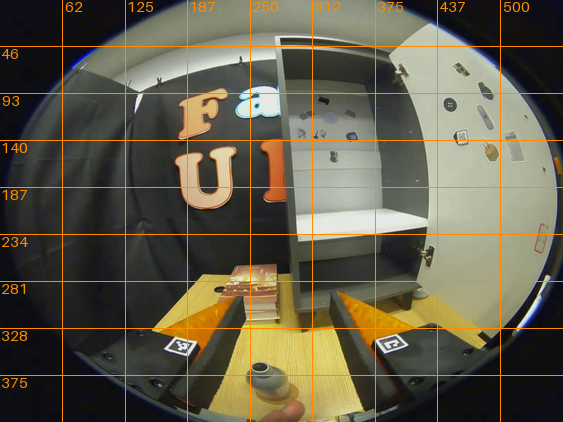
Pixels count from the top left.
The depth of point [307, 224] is 45.1 cm.
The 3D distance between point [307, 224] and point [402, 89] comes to 55.1 cm.
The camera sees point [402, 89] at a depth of 35.6 cm.
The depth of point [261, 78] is 77.8 cm.
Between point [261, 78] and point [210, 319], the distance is 113.1 cm.
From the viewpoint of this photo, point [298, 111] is 60.7 cm away.
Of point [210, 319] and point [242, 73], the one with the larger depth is point [242, 73].
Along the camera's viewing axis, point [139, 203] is 75.6 cm out.
